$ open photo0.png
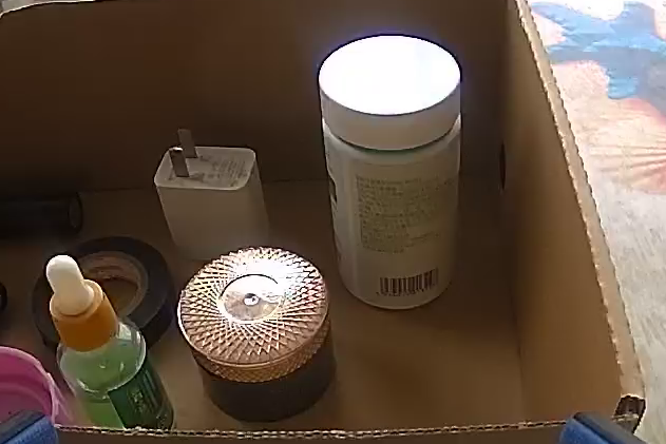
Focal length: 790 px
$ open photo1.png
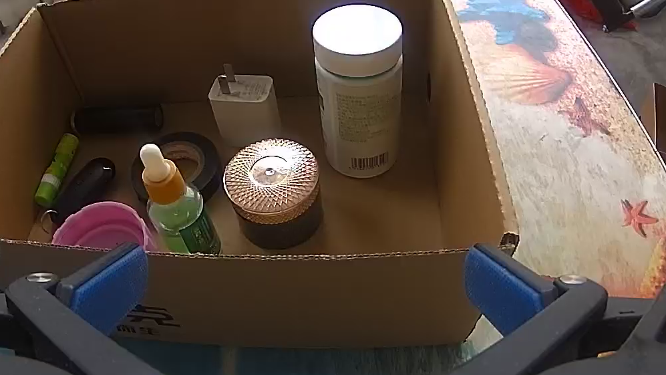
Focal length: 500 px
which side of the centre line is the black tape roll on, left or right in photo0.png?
left
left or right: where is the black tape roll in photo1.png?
left
